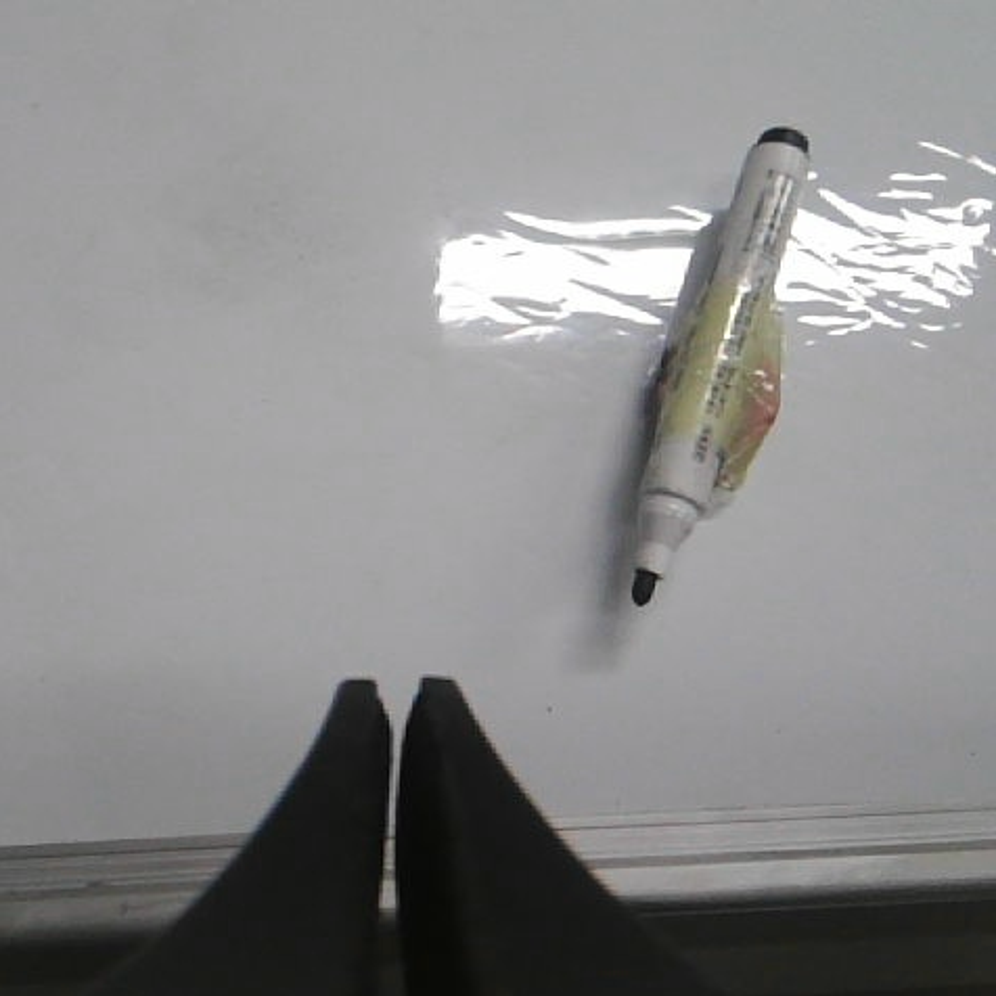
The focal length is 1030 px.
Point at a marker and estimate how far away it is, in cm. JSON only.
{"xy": [722, 371], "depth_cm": 24.1}
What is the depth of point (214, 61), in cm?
29.3
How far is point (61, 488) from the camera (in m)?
0.255
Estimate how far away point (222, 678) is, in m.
0.243
